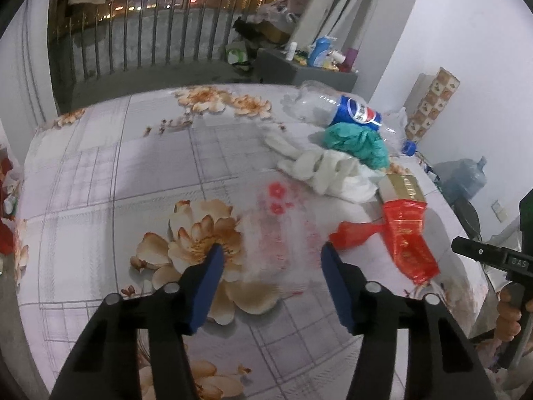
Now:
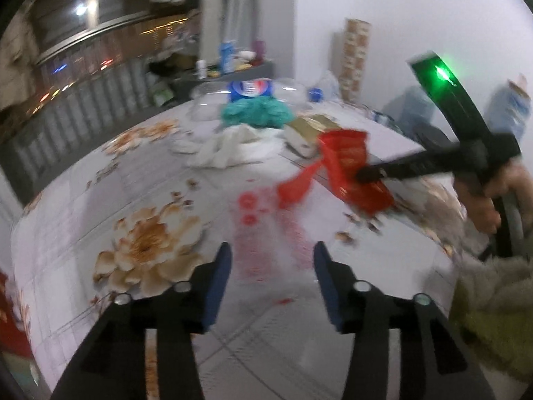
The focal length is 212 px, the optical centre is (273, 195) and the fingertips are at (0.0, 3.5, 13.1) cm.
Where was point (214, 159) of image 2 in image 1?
[314, 179]
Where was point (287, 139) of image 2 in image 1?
[379, 187]
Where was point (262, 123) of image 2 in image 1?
[359, 156]
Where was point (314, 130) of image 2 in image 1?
[406, 192]
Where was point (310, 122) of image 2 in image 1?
[405, 183]
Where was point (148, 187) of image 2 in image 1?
[226, 174]
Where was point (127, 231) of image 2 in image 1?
[192, 222]
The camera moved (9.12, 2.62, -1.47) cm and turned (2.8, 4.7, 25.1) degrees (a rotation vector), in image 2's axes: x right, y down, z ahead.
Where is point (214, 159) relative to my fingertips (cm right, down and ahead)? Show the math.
Same point in image 1: (314, 179)
Lens distortion: small
Corrected for the turn = (314, 179) rotated by (-2.8, -4.7, -25.1) degrees = (288, 177)
Parallax in x = 288 − 214 = 74 px
Pixels from centre = 288 − 273 = 15 px
Depth = (focal length × move right − pixels from centre × move ahead) ÷ parallax = (212 × 9.12 − 15 × (-1.47)) ÷ 74 = (1933.44 − (-22.05)) ÷ 74 = 1955.49 ÷ 74 = 26.4 cm
Right of the camera ≈ -7.6 cm
Down from the camera ≈ -4.6 cm
Offset = (right, down, depth) − fingertips = (-7.6, -4.6, 26.4) − (0.0, 3.5, 13.1) = (-7.6, -8.1, 13.3) cm
Would the fingertips close on that exact spot? no
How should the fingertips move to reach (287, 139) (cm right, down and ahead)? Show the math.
Same point in image 1: (379, 187)
Lens distortion: too large to triangulate
Depth ≈ 29.5 cm
Right of the camera ≈ 2.0 cm
Down from the camera ≈ -8.0 cm
Offset = (right, down, depth) − fingertips = (2.0, -8.0, 29.5) − (0.0, 3.5, 13.1) = (2.0, -11.5, 16.4) cm
Would the fingertips close on that exact spot? no
